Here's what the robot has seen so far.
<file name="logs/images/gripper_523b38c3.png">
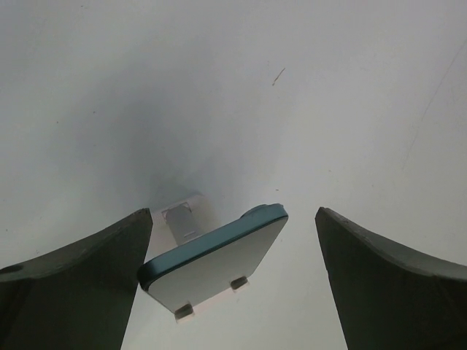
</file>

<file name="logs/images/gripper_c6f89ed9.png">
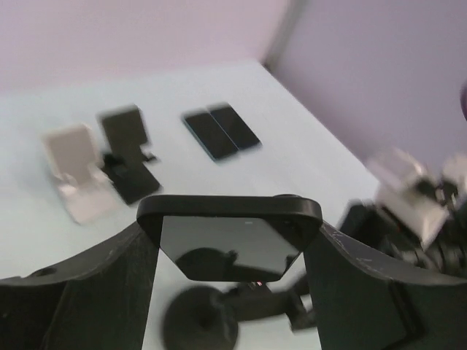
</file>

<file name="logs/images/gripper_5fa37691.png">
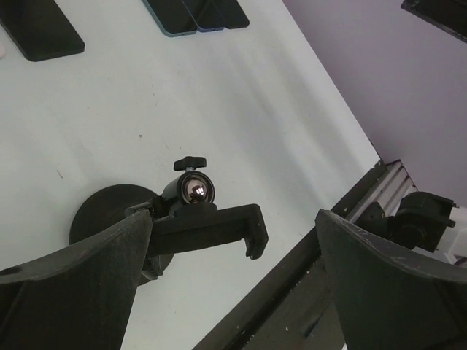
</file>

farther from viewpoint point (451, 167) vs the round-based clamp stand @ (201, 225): point (451, 167)
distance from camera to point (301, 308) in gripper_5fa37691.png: 406 mm
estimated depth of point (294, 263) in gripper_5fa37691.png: 434 mm
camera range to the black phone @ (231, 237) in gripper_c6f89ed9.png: 128 mm
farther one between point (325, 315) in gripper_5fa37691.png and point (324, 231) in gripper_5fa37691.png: point (325, 315) in gripper_5fa37691.png
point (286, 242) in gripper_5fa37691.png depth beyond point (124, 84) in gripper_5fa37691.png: 59 mm
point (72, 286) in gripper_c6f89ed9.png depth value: 68 mm
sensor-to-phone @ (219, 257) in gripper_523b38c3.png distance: 130 mm
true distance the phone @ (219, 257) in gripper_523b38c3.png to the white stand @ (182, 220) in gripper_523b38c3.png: 140 mm
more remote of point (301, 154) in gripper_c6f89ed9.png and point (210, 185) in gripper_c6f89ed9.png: point (301, 154) in gripper_c6f89ed9.png
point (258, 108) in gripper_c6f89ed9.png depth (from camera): 772 mm
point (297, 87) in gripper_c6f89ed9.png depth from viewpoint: 942 mm
